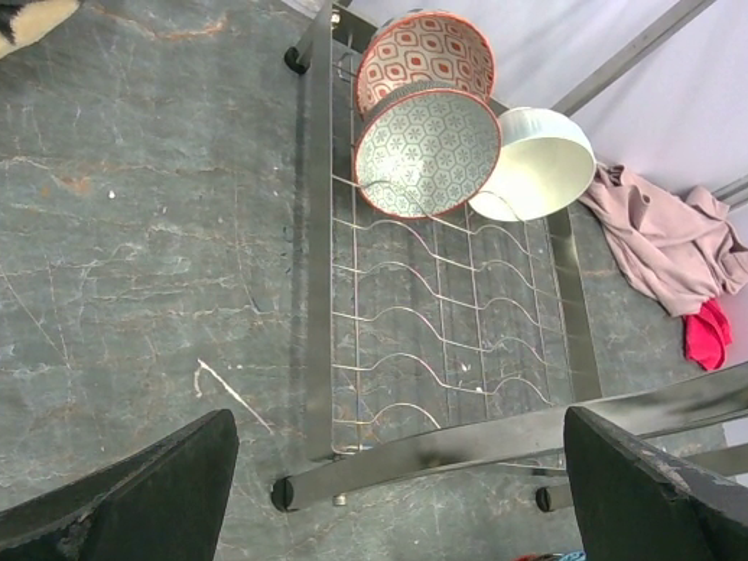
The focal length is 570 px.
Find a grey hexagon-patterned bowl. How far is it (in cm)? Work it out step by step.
Position in the image: (428, 148)
Edges: (365, 127), (486, 178)
Size in the image = √((486 - 365)² + (178 - 127)²) = 131 px
Real size ≈ 10.6 cm
Depth = focal length × real size / size in the image = 570 × 10.6 / 131 = 46.1 cm
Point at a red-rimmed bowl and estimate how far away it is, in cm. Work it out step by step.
Position in the image: (423, 44)
Edges: (360, 67), (491, 50)
Size in the image = √((491 - 360)² + (67 - 50)²) = 132 px
Real size ≈ 10.7 cm
Depth = focal length × real size / size in the image = 570 × 10.7 / 132 = 46.2 cm
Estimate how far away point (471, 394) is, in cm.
51.0
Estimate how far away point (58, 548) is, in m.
0.07
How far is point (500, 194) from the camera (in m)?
0.55
